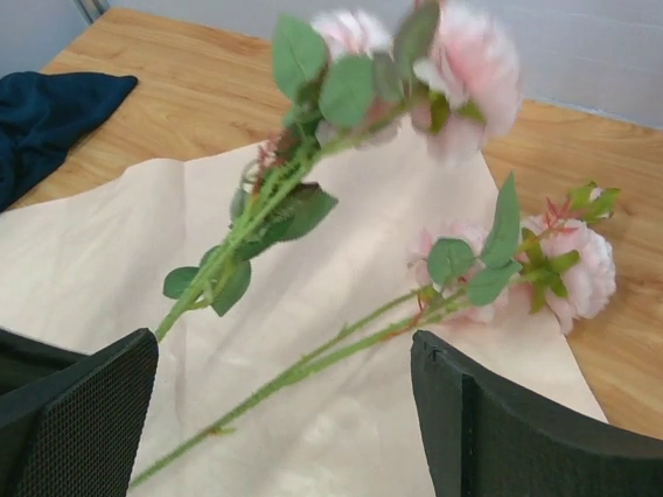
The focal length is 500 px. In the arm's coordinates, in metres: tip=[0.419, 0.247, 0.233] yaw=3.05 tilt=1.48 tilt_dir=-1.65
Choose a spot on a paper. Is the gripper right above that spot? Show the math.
Paper: pixel (302, 489)
Going straight down, the gripper lands at: (358, 492)
Gap right in the image: about -0.036 m
Gap up in the image: about 0.004 m
Image right, in the arm's axes = (cos(yaw), sin(yaw)) = (cos(3.05), sin(3.05)) = (-0.996, 0.091)
Image up, in the arm's axes = (-sin(yaw), cos(yaw)) = (-0.091, -0.996)
Move = gap right * image right + gap up * image up = -0.036 * (-0.996, 0.091) + 0.004 * (-0.091, -0.996) = (0.035, -0.007) m
Target = tip + move = (0.419, 0.247) + (0.035, -0.007) = (0.454, 0.240) m
Length of the move = sqrt(0.035^2 + (-0.007)^2) = 0.036 m
Lined up (within 0.02 m)? 0.036 >= 0.02, so no
